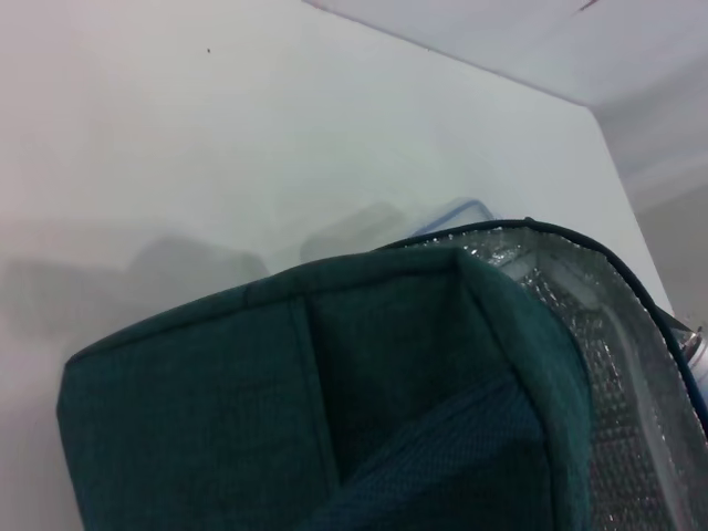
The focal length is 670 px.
The estimated depth of pixel (287, 97) from the camera is 45.9 centimetres.
A straight line from pixel (490, 24) to pixel (218, 220) would be 34.4 centimetres long.
The depth of pixel (530, 84) is 73.7 centimetres.
For pixel (490, 24) versus pixel (201, 145), the deeper object is pixel (490, 24).
Measured from the camera, pixel (33, 362) is 28.2 centimetres away.
From where the picture was taken, pixel (218, 220) is about 37.9 centimetres away.
